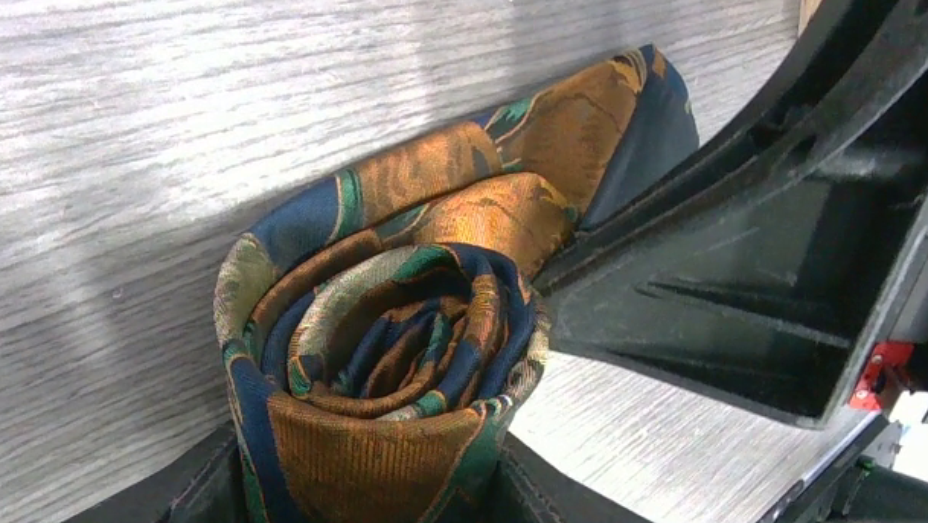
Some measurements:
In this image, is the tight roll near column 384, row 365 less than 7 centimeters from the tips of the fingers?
yes

